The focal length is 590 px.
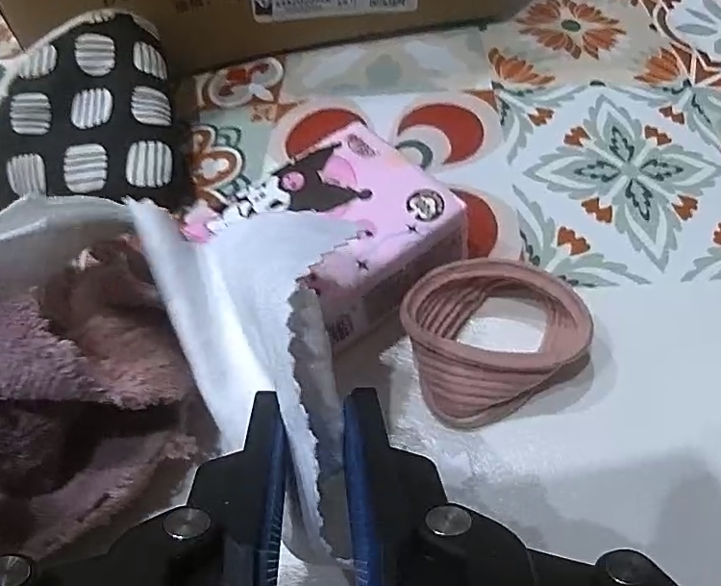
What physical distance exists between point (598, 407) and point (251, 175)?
14.6 centimetres

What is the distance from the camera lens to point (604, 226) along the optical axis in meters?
0.183

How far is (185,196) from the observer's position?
0.208m

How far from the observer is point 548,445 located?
14.8 cm

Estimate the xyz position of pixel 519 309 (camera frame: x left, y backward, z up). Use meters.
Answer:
(-0.047, -0.169, -0.005)

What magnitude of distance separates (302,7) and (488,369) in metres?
0.178

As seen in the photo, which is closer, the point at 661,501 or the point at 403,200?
the point at 661,501

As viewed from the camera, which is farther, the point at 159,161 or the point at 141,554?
the point at 159,161

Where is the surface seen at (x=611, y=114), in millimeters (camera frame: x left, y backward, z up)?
(-100, -211, 68)

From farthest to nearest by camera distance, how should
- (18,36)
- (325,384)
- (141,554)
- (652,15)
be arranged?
(652,15) → (18,36) → (325,384) → (141,554)

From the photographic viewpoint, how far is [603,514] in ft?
0.444

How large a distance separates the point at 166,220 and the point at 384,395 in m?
0.075

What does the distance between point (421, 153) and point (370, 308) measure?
3.04 inches

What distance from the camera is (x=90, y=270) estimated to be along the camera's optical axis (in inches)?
5.59

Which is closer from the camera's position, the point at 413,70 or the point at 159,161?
the point at 159,161

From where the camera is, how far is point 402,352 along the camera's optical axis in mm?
169

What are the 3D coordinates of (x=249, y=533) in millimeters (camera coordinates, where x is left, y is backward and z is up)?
(15, -79, -35)

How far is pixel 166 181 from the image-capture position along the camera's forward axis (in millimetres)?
197

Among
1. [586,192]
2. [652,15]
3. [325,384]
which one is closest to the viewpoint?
[325,384]

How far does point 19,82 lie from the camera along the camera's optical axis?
0.187 m

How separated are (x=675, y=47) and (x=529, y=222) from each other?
136mm

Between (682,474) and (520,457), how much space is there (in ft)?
0.151

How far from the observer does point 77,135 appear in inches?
7.59
